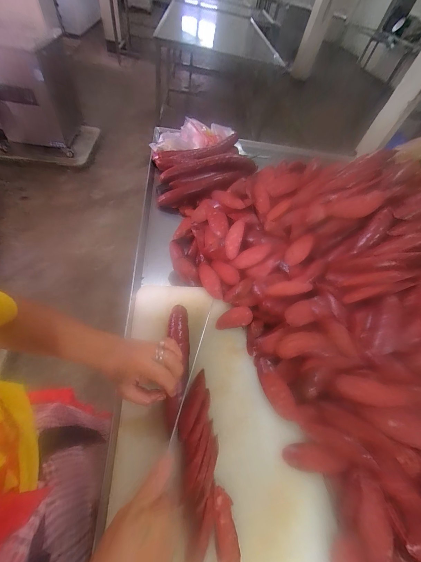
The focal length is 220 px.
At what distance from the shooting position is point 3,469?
0.161 m

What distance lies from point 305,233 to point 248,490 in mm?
427

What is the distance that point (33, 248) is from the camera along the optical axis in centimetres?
152.2

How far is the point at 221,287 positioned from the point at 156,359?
212 mm

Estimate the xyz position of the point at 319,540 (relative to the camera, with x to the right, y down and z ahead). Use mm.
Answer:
(138, 329, 284)

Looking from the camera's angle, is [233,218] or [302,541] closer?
[302,541]

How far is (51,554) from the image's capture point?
0.225m

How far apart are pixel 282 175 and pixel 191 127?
1.587ft

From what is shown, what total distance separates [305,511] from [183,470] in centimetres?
17.7

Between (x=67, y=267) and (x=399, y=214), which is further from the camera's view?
(x=67, y=267)

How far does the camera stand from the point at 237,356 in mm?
406

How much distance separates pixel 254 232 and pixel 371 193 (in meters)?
0.219

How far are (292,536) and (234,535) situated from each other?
0.257 ft

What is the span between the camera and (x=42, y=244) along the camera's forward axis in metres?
1.540

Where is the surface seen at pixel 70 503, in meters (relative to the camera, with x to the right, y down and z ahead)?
(-0.171, 0.272, 0.273)

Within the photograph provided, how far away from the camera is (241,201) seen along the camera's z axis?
0.502 metres

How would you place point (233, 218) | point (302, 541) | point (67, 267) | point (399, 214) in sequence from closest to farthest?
point (302, 541) → point (399, 214) → point (233, 218) → point (67, 267)

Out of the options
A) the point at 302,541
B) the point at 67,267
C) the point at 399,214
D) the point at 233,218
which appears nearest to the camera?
the point at 302,541

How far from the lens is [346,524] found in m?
0.289

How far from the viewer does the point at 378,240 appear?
394 mm

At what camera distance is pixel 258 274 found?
17.68 inches

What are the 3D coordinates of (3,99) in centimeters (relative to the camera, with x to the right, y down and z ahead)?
(-141.5, -123.8, 152.7)

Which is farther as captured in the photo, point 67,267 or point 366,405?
point 67,267
